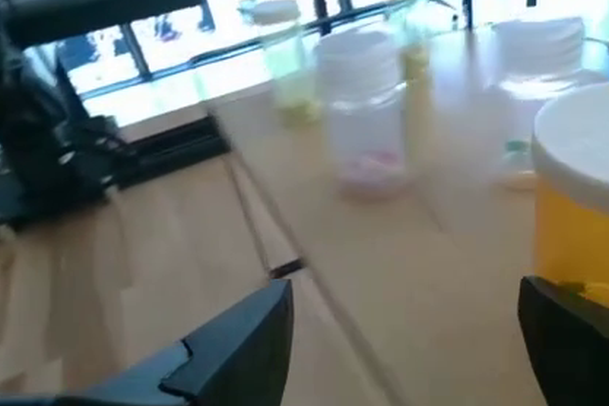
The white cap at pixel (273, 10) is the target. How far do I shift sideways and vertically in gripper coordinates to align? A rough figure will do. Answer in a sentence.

Aligning the claw with the white cap at pixel (273, 10) in the gripper frame takes 2 inches to the left and 3 inches up.

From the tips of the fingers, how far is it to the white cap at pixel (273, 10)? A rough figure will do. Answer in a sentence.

The straight-line distance between the gripper tips and the white cap at pixel (273, 10) is 7 inches.

